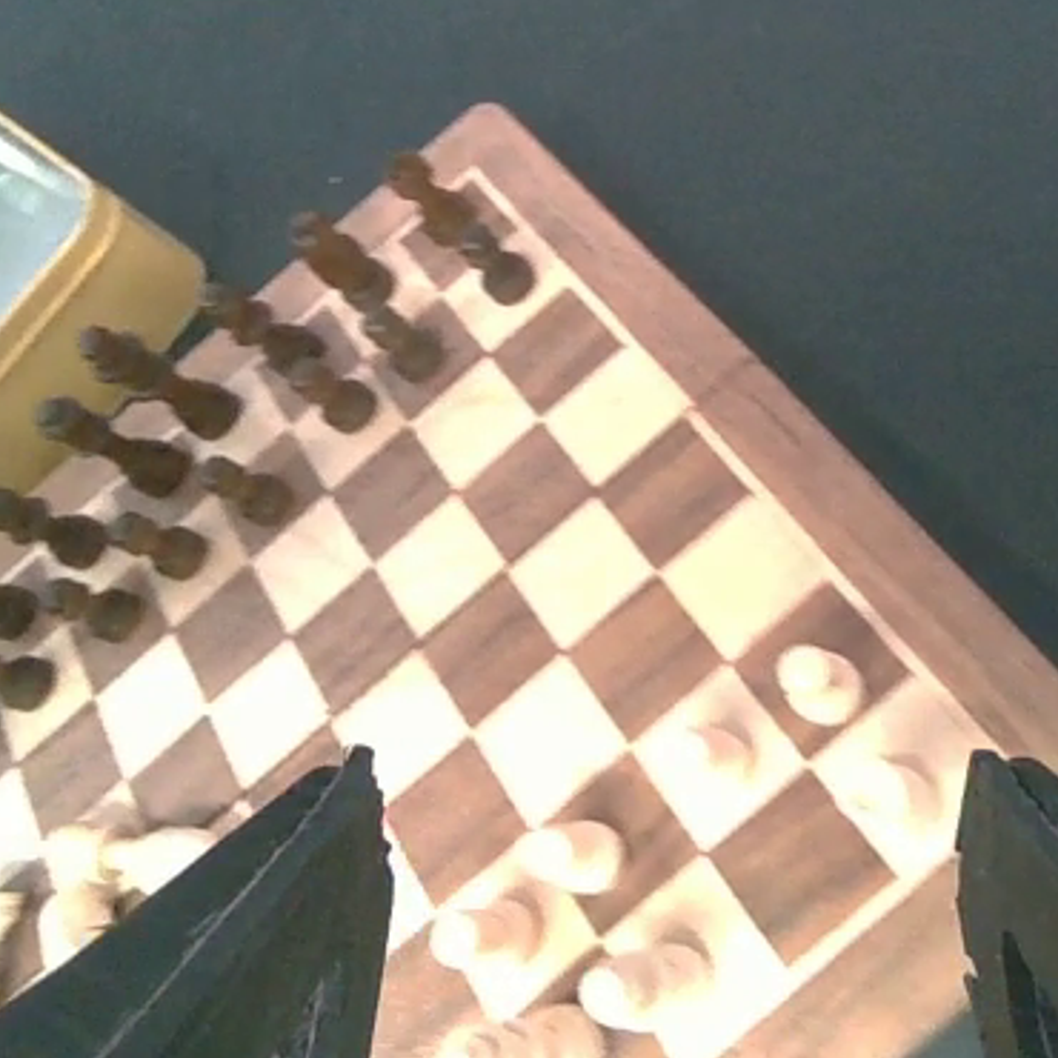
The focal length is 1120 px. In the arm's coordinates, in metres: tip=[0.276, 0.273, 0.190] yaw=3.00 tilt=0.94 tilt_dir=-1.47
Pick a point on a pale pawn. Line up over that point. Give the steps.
Pale pawn: at (630, 993)
Going straight down, the gripper lands at: (916, 907)
Gap right in the image ≈ -0.050 m
Gap up in the image ≈ -0.016 m
Image right, in the arm's axes = (cos(yaw), sin(yaw)) = (cos(3.00), sin(3.00)) = (-0.990, 0.141)
Image up, in the arm's axes = (-sin(yaw), cos(yaw)) = (-0.141, -0.990)
Move = gap right · image right + gap up · image up = -0.050 · (-0.990, 0.141) + (-0.016) · (-0.141, -0.990) = (0.052, 0.009) m
Target = tip + move = (0.276, 0.273) + (0.052, 0.009) = (0.328, 0.282) m
Distance to move = √(0.052² + 0.009²) = 0.053 m
Lined up before the move (within 0.02 m)? 0.053 ≥ 0.02, so no
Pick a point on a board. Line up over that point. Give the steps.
Board: at (567, 556)
Going straight down, the gripper lands at: (916, 907)
Gap right in the image ≈ -0.080 m
Gap up in the image ≈ 0.085 m
Image right, in the arm's axes = (cos(yaw), sin(yaw)) = (cos(3.00), sin(3.00)) = (-0.990, 0.141)
Image up, in the arm's axes = (-sin(yaw), cos(yaw)) = (-0.141, -0.990)
Move = gap right · image right + gap up · image up = -0.080 · (-0.990, 0.141) + 0.085 · (-0.141, -0.990) = (0.067, -0.095) m
Target = tip + move = (0.276, 0.273) + (0.067, -0.095) = (0.343, 0.178) m
Distance to move = √(0.067² + (-0.095)²) = 0.116 m
Lined up before the move (within 0.02 m)? 0.116 ≥ 0.02, so no
